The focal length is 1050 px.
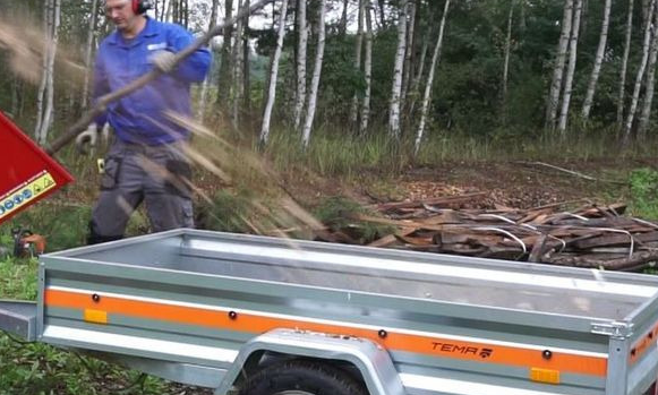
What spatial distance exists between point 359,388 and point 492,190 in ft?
37.8

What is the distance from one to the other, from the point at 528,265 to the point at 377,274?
2.36ft

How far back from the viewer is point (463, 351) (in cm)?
365

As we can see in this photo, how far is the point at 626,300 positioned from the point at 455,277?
802mm

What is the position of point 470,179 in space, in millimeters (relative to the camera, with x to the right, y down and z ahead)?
(2165, -280, 16390)

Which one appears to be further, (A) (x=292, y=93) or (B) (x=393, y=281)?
(A) (x=292, y=93)

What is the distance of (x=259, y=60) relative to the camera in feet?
85.1

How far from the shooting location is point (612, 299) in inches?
183

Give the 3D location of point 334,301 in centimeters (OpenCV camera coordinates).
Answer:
(2, 38, 386)

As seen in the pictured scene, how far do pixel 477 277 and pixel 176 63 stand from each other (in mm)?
1797

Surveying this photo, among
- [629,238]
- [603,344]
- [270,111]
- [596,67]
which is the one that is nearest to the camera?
[603,344]

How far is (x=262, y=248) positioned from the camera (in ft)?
17.8

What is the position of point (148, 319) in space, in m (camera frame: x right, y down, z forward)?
(-0.71, 0.48, 4.07)

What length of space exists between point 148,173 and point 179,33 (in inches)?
32.7

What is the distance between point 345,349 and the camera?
3.70 m

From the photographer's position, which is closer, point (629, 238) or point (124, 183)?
point (124, 183)

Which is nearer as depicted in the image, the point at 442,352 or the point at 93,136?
the point at 442,352

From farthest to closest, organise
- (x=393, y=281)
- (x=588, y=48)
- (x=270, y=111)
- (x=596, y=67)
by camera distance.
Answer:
(x=588, y=48)
(x=596, y=67)
(x=270, y=111)
(x=393, y=281)

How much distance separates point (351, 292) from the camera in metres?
3.81

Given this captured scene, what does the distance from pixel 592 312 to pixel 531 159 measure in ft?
49.2

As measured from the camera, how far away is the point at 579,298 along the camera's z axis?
15.6 ft

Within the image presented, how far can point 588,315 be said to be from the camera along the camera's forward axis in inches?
181

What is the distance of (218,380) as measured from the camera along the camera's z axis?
12.9ft
